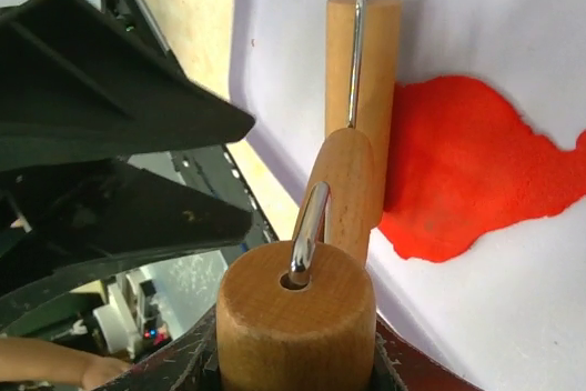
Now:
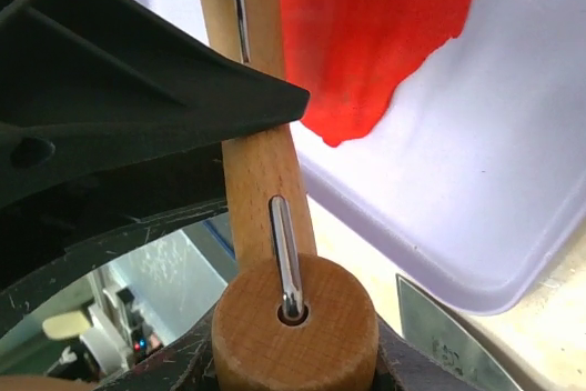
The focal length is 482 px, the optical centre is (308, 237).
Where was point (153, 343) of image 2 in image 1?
[163, 335]
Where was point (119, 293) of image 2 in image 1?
[142, 284]
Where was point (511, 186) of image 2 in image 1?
[580, 367]
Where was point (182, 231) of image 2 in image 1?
[222, 259]
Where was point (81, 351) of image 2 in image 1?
[92, 326]
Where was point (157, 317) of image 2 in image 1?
[173, 316]
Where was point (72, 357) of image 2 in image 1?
[83, 330]
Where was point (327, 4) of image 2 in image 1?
[433, 138]
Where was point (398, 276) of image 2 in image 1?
out of view
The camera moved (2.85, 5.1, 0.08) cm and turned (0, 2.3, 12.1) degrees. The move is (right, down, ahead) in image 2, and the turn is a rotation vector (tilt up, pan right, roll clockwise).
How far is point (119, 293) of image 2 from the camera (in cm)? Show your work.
In image 1: (142, 284)
Lens distortion: small
Without the rotation = (142, 284) rotated by (0, -2.3, -12.1) degrees = (134, 321)
Parallax in y = 321 - 293 = 28 px
Pixels from centre = 321 - 237 = 84 px
Depth = (focal length * move down - pixels from centre * move ahead) / parallax = (482 * 5.1 - 84 * 0.08) / 28 = (2458.2 - 6.72) / 28 = 2451.48 / 28 = 87.6 cm
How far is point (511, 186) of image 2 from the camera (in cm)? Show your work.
In image 1: (580, 367)
Lens distortion: small
Without the rotation = (580, 367) rotated by (0, -2.3, -12.1) degrees = (576, 308)
Parallax in y = 308 - 186 = 122 px
Pixels from centre = 308 - 237 = 71 px
Depth = (focal length * move down - pixels from centre * move ahead) / parallax = (482 * 5.1 - 71 * 0.08) / 122 = (2458.2 - 5.68) / 122 = 2452.52 / 122 = 20.1 cm
